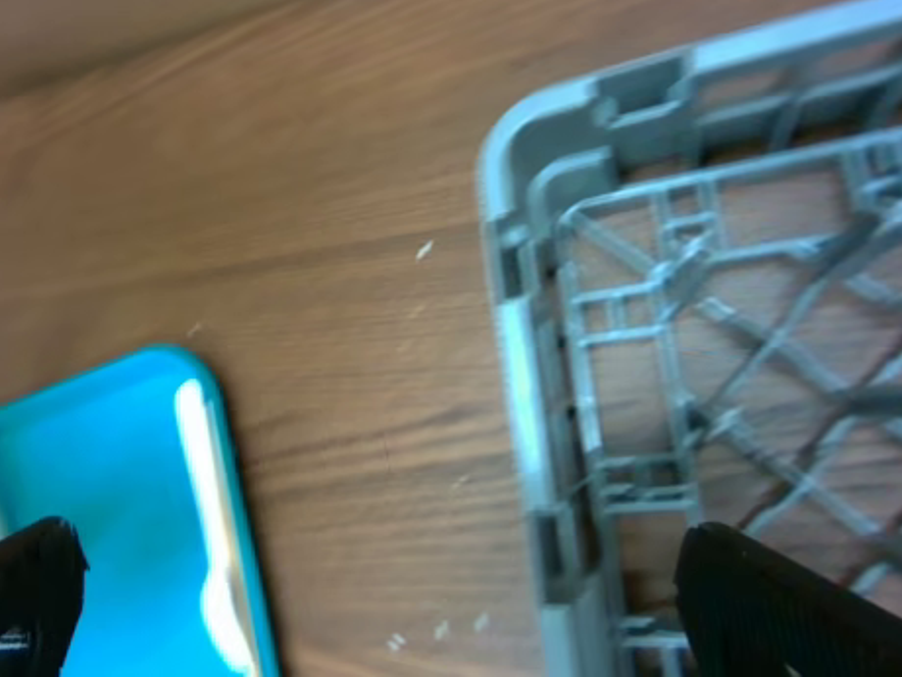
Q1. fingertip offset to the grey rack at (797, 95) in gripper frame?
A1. right: 5.5 inches, up: 2.0 inches, forward: 6.0 inches

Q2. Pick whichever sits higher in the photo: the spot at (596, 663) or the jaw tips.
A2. the jaw tips

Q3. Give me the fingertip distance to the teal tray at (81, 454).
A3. about 14.8 inches

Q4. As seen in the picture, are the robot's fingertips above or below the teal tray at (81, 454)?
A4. below

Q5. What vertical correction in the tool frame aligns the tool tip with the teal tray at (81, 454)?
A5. down: 7.0 inches

